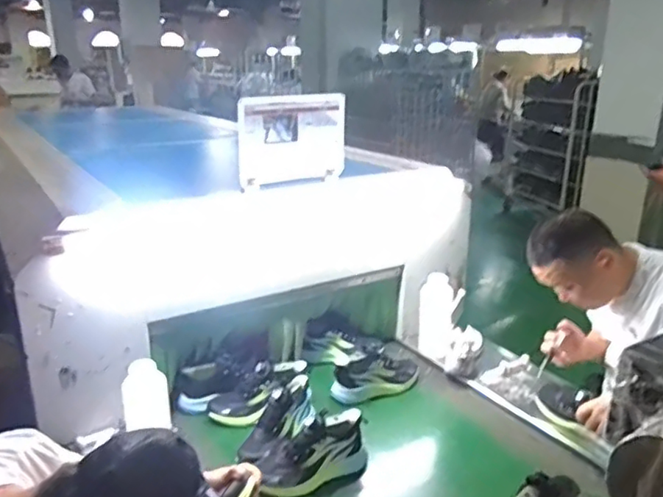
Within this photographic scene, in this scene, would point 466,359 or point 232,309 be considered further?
point 466,359

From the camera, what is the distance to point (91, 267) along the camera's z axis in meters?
1.288

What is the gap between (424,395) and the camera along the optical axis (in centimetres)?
161.9

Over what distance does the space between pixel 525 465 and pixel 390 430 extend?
335 millimetres

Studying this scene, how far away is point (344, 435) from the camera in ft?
4.300

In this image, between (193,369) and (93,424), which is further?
(193,369)

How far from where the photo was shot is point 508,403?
1599mm

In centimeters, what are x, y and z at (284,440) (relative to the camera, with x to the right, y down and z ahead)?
(-11.0, 44.7, 136.4)

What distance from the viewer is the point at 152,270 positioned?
1.375 metres

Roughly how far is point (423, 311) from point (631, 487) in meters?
1.353

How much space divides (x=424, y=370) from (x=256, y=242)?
0.637 meters

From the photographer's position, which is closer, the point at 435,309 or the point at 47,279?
the point at 47,279

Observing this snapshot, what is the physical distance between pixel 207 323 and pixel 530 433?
86.5 cm

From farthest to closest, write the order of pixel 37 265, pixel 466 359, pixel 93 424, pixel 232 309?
pixel 466 359
pixel 232 309
pixel 93 424
pixel 37 265

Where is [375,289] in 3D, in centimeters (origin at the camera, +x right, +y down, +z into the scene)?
(13.4, 12.5, 179.7)

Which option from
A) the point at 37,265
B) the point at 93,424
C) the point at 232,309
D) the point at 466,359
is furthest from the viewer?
the point at 466,359

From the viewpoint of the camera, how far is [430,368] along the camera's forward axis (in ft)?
5.712

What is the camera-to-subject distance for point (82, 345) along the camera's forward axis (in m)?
1.326

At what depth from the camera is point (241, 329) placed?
1.572 metres

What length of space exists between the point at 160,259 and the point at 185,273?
0.233 ft

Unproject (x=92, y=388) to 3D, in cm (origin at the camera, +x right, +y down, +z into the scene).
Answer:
(-55.3, 32.4, 135.0)

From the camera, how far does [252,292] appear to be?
5.056 feet

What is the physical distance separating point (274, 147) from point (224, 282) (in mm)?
365
